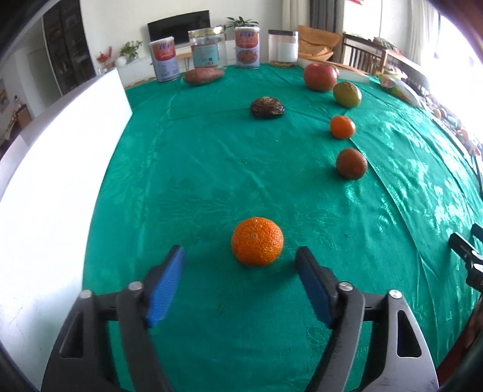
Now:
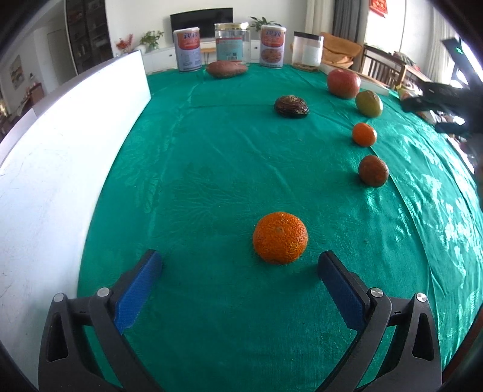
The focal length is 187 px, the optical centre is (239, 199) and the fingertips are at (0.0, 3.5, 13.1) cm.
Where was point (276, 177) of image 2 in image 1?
[253, 181]
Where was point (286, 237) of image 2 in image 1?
[259, 243]
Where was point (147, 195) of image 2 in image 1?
[135, 211]
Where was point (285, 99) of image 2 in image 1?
[259, 102]
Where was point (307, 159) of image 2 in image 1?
[284, 159]
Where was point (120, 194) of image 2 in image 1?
[111, 213]
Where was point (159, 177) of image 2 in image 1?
[145, 192]
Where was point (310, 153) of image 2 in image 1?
[287, 153]
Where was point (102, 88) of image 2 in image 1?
[84, 113]
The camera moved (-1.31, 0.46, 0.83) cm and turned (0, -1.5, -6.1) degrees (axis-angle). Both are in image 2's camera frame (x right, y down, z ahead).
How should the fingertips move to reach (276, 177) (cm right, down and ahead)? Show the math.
Match in image 1: (253, 181)
Lens distortion: small
Without the rotation = (253, 181) rotated by (0, 1.5, 6.1) degrees = (260, 183)
Shift in x = 260 - 276 = -16 px
Pixels from centre = 260 - 239 = 21 px
Depth = (focal length * move right - pixels from centre * move ahead) / shift = (187 * (-1.31) - 21 * 0.83) / (-16) = (-244.97 - 17.43) / (-16) = -262.4 / (-16) = 16.4 cm
Right of the camera ≈ 3.4 cm
Down from the camera ≈ -2.0 cm
From the fingertips = (right, down, depth) - fingertips = (3.4, -2.0, 16.4) - (0.0, 3.5, 13.1) = (3.4, -5.5, 3.3) cm
Between the fingers? no
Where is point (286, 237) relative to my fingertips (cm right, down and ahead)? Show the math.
Match in image 1: (259, 243)
Lens distortion: small
Without the rotation = (259, 243) rotated by (0, 1.5, 6.1) degrees = (259, 245)
Shift in x = 259 - 286 = -27 px
Pixels from centre = 259 - 239 = 20 px
Depth = (focal length * move right - pixels from centre * move ahead) / shift = (187 * (-1.31) - 20 * 0.83) / (-27) = (-244.97 - 16.6) / (-27) = -261.57 / (-27) = 9.7 cm
Right of the camera = (x - centre x) * depth / focal length = (286 - 239) * 9.7 / 187 = 2.4 cm
Down from the camera = (y - centre y) * depth / focal length = (237 - 199) * 9.7 / 187 = 2.0 cm
From the fingertips = (right, down, depth) - fingertips = (2.4, 2.0, 9.7) - (0.0, 3.5, 13.1) = (2.4, -1.5, -3.4) cm
Between the fingers? no
